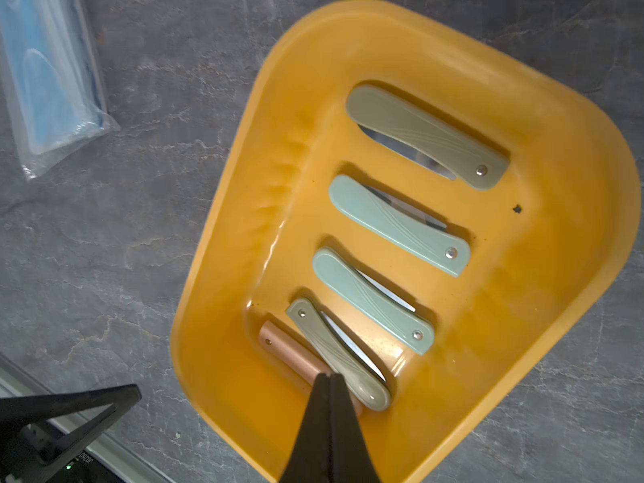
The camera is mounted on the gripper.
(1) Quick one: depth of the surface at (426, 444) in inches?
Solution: 6
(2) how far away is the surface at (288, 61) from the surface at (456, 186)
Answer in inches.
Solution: 5
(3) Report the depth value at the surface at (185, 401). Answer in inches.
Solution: 12
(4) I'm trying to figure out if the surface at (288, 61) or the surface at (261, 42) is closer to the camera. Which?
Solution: surface at (288, 61)
